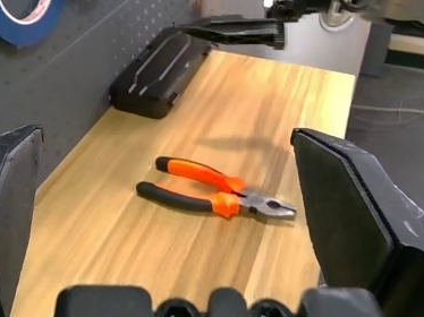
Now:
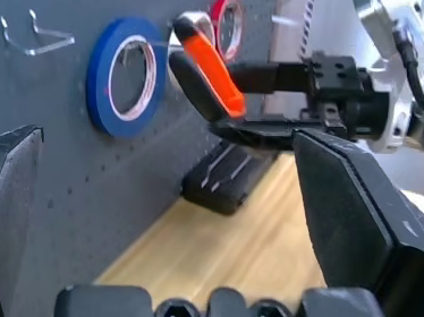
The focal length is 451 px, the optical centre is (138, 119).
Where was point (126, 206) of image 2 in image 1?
[46, 121]
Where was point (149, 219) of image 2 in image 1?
[76, 132]
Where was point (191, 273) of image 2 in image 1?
[124, 180]
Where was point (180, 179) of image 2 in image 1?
[107, 88]
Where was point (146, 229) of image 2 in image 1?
[75, 143]
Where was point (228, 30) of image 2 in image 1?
out of view
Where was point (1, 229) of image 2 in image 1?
on the gripper
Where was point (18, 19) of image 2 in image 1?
out of view
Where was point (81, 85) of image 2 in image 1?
out of view
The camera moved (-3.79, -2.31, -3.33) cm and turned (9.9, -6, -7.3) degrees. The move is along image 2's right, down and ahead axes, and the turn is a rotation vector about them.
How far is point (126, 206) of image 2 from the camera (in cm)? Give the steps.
Same point in image 1: (46, 121)
Lens distortion: small
With the camera's turn undone = (46, 121) rotated by (-9.9, 6, 7.3) degrees = (89, 190)
Parallax in x = 89 − 126 = -37 px
Pixels from centre = 89 − 138 = -49 px
Depth = (focal length × move right − pixels from centre × move ahead) / parallax = (451 × (-3.79) − (-49) × (-3.33)) / (-37) = (-1709.29 − 163.17) / (-37) = -1872.46 / (-37) = 50.6 cm
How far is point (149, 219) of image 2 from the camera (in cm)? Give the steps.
Same point in image 1: (76, 132)
Lens distortion: small
With the camera's turn undone = (76, 132) rotated by (-9.9, 6, 7.3) degrees = (117, 205)
Parallax in x = 117 − 149 = -32 px
Pixels from centre = 117 − 138 = -21 px
Depth = (focal length × move right − pixels from centre × move ahead) / parallax = (451 × (-3.79) − (-21) × (-3.33)) / (-32) = (-1709.29 − 69.93) / (-32) = -1779.22 / (-32) = 55.6 cm
